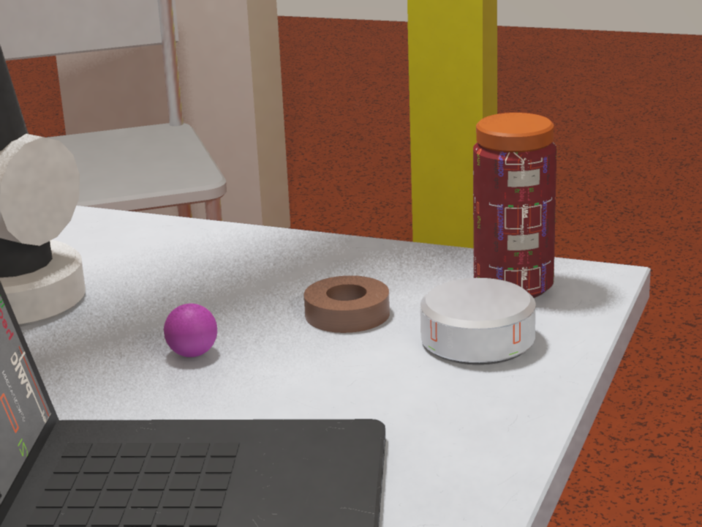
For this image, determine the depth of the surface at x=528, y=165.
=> About 1004 millimeters from the camera.
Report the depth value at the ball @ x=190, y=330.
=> 960 millimeters or so.
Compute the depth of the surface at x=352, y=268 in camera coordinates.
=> Close to 1128 millimeters.
